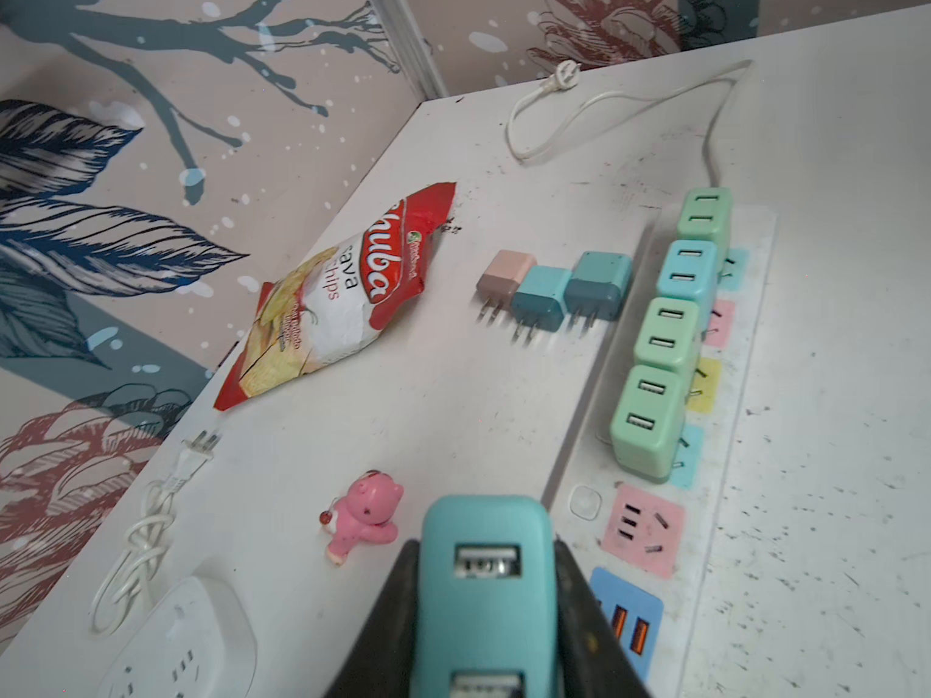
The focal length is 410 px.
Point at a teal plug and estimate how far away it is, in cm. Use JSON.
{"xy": [484, 641], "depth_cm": 7.1}
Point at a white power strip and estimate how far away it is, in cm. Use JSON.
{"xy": [188, 656], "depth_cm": 26.9}
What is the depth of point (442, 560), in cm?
7.6
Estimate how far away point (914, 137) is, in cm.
30.8
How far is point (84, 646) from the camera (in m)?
0.347
